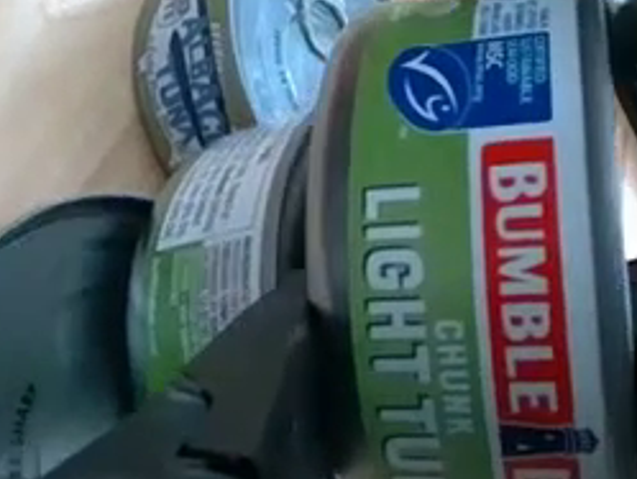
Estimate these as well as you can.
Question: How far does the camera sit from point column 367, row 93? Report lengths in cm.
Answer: about 9.4 cm

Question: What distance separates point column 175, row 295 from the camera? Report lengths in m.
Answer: about 0.129 m

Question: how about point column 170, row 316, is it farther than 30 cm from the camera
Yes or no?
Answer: no

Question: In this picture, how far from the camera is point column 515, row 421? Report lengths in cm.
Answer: about 8.5 cm

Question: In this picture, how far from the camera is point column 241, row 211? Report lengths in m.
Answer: about 0.126 m

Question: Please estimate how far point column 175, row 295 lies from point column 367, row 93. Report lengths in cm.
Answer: about 5.1 cm

